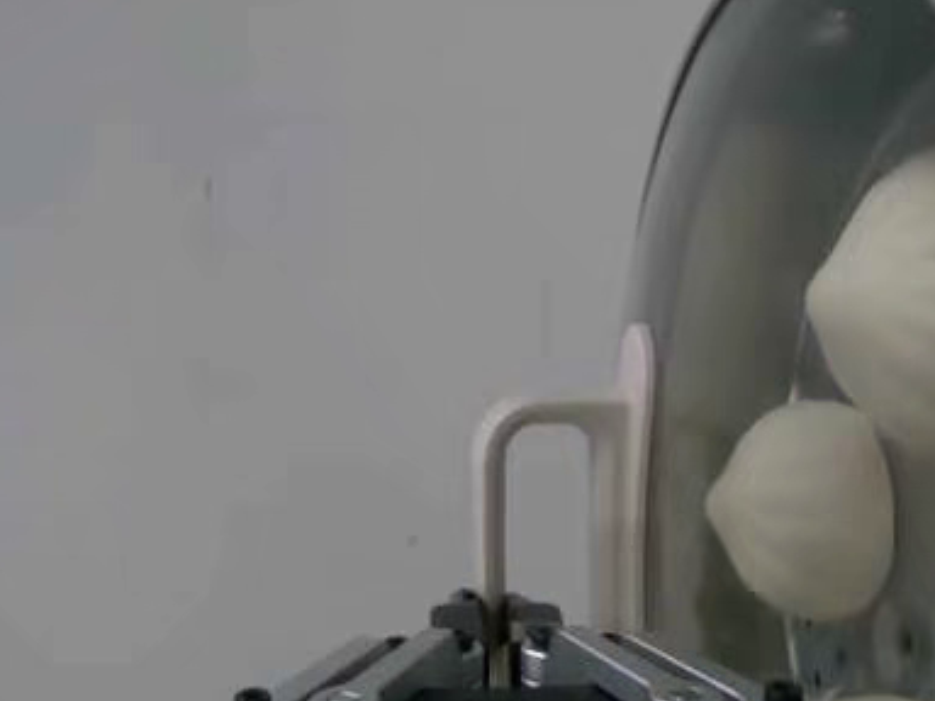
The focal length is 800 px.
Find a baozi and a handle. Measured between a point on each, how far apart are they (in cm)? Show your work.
Baozi: at (797, 505), depth ≈ 25.7 cm
Handle: at (607, 415), depth ≈ 24.3 cm
Offset across the image ≈ 7.0 cm
Depth offset = 25.7 − 24.3 = 1.4 cm
Distance = √(offset across the image² + depth offset²) = √(7.0² + 1.4²) = 7.1 cm
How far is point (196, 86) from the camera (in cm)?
50.4
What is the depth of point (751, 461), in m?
0.274
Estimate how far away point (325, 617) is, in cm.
54.2
